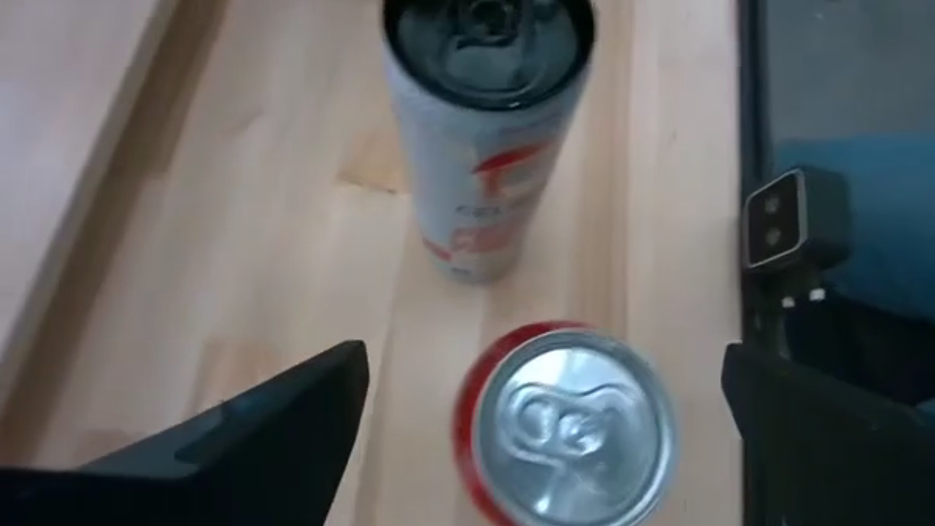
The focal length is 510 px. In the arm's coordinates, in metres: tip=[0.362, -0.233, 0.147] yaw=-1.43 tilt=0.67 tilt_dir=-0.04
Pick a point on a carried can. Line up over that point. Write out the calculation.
Carried can: pixel (564, 424)
Spot straight below the gripper: (525, 378)
Offset right in the picture ≈ 0.010 m
Offset up in the picture ≈ -0.013 m
Picture right, in the arm's axes = (cos(yaw), sin(yaw)) = (cos(-1.43), sin(-1.43)) = (0.140, -0.990)
Picture up, in the arm's axes = (-sin(yaw), cos(yaw)) = (0.990, 0.140)
Move = offset right × picture right + offset up × picture up = 0.010 × (0.140, -0.990) + (-0.013) × (0.990, 0.140) = (-0.011, -0.012) m
New position = tip + move = (0.362, -0.233) + (-0.011, -0.012) = (0.351, -0.245) m
Length of the move = √((-0.011)² + (-0.012)²) = 0.016 m
Lined up to begin with (within 0.02 m)? 0.016 < 0.02, so yes
